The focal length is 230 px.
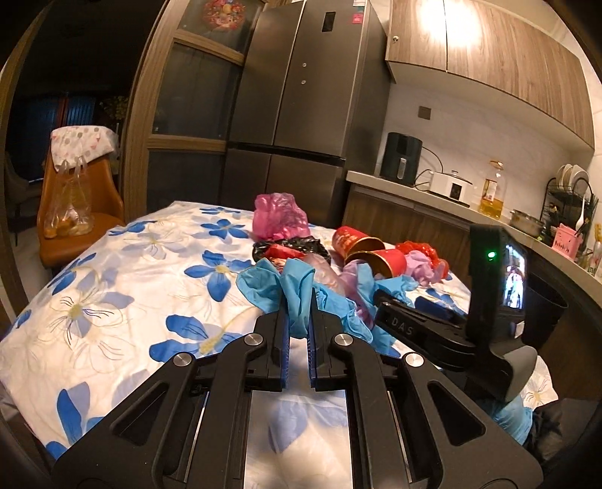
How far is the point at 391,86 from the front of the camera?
127.9 cm

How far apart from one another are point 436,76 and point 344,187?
3.112ft

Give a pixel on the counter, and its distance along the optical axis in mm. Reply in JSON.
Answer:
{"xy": [419, 195], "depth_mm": 895}

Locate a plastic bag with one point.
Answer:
[72,214]

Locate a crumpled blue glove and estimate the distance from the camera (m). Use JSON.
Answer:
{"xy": [290, 290], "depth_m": 0.117}

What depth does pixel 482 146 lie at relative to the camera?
106.1 centimetres

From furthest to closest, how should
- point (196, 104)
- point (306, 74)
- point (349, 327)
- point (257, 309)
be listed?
1. point (196, 104)
2. point (306, 74)
3. point (257, 309)
4. point (349, 327)

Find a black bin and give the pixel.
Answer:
(542, 309)

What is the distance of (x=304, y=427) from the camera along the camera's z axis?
121 millimetres

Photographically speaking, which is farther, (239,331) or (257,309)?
(257,309)

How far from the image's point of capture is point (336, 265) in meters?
0.384

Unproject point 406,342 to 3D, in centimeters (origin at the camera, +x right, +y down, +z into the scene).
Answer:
(7.6, 7.2, 13.6)

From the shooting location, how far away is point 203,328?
0.186 metres

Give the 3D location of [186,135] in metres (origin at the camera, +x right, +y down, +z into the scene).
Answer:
(-0.620, -0.579, 1.071)

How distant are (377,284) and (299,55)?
1.169m

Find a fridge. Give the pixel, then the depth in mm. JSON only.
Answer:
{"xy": [301, 113], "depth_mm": 961}

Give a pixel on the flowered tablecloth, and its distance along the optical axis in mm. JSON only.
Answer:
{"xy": [113, 297], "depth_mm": 175}

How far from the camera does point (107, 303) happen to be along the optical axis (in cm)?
16.5

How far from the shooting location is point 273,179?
112.2 cm

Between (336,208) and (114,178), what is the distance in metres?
1.154

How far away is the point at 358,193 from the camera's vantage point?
41.52 inches

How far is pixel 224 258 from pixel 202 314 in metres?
0.126

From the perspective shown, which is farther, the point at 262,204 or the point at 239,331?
the point at 262,204
